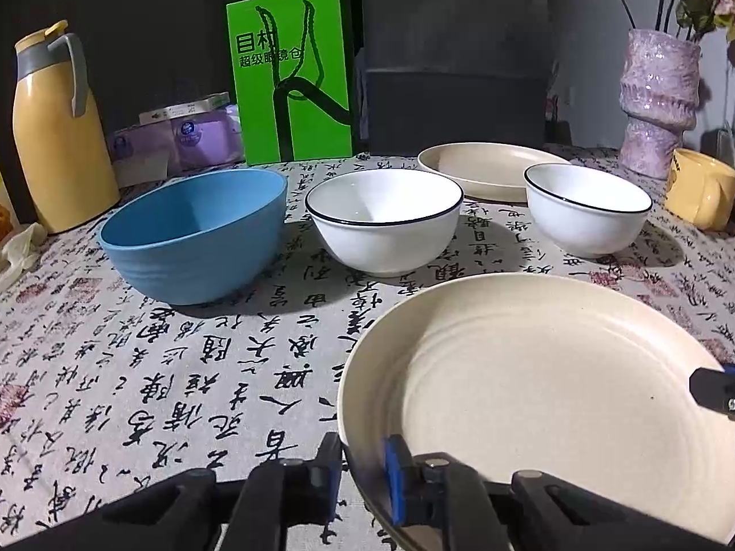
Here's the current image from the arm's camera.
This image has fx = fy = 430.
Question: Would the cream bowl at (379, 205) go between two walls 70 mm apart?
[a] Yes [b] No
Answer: [b]

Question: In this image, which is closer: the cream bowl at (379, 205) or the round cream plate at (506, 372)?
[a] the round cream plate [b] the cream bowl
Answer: [a]

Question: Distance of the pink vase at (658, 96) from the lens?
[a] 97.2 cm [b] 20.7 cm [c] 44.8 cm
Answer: [c]

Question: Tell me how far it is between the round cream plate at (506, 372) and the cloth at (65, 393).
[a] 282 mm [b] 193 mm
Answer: [a]

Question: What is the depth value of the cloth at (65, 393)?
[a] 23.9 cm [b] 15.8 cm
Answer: [a]

